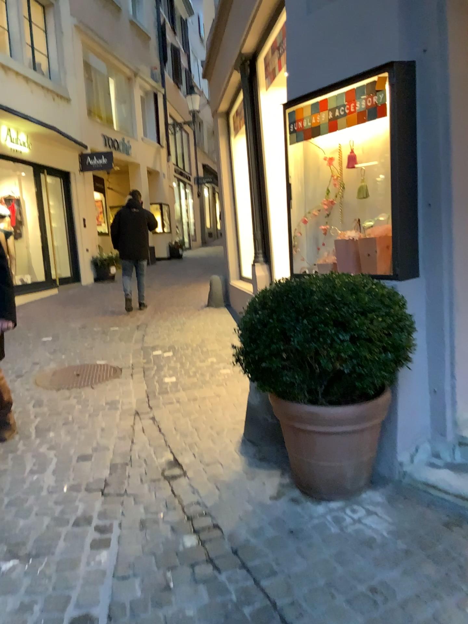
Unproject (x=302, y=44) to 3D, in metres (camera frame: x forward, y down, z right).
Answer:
(2.73, -1.38, 0.37)

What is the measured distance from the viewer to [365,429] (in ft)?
7.28

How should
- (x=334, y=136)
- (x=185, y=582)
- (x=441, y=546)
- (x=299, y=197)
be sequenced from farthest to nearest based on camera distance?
(x=299, y=197) → (x=334, y=136) → (x=441, y=546) → (x=185, y=582)

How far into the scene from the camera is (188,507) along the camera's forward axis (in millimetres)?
2340

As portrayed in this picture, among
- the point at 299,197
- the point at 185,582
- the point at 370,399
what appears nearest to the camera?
the point at 185,582

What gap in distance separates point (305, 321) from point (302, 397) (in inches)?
15.3

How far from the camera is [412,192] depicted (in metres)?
2.36

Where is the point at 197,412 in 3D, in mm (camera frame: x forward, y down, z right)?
(3486, 719, -239)

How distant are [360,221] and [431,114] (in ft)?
1.95

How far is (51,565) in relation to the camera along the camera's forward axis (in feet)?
6.48

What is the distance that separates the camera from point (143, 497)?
8.03 feet

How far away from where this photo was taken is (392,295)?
227 centimetres

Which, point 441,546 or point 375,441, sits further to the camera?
point 375,441

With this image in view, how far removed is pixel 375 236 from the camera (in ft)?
8.36

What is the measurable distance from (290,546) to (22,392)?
2737 millimetres

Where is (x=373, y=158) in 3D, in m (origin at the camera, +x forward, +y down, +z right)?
(2.58, -0.73, 0.70)

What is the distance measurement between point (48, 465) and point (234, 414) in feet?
3.86

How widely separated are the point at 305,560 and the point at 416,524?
53 centimetres

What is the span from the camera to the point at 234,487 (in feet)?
8.16

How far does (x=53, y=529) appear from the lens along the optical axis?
2.21 m

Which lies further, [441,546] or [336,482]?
[336,482]

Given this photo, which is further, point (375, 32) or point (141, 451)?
point (141, 451)

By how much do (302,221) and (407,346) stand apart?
1.10 metres
